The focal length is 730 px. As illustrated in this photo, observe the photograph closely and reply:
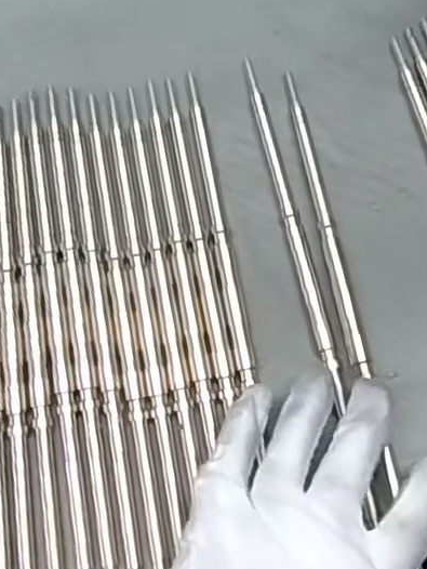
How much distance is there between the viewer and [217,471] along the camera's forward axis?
0.925ft

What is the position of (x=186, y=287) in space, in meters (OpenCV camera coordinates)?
(-0.012, 0.001, 0.335)

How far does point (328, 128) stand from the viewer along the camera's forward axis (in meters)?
0.369

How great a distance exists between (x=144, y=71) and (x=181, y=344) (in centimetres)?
14.4

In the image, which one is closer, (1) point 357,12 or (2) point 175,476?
(2) point 175,476

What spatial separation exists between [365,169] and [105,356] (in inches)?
6.17

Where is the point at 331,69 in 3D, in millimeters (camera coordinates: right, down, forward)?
(61, -110, 375)

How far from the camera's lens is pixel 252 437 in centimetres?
29.8

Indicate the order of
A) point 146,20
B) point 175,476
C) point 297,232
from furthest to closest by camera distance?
point 146,20 → point 297,232 → point 175,476

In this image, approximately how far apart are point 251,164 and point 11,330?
0.139 meters

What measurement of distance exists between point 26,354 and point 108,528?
8.4cm

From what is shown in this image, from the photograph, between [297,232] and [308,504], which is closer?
[308,504]

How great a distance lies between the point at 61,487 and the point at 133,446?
0.035 metres

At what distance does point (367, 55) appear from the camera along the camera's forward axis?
376mm

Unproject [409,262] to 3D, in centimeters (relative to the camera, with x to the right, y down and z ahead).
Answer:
(9.3, -1.1, 34.8)

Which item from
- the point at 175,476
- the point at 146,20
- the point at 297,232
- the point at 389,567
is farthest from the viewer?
the point at 146,20

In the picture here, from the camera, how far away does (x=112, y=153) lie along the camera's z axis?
0.356 metres

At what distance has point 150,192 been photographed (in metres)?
0.349

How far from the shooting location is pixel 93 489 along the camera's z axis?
1.015ft

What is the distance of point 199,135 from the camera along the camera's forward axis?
1.174ft

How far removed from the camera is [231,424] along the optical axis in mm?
295

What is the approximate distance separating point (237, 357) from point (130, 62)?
163mm

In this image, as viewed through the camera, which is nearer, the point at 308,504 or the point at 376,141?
the point at 308,504
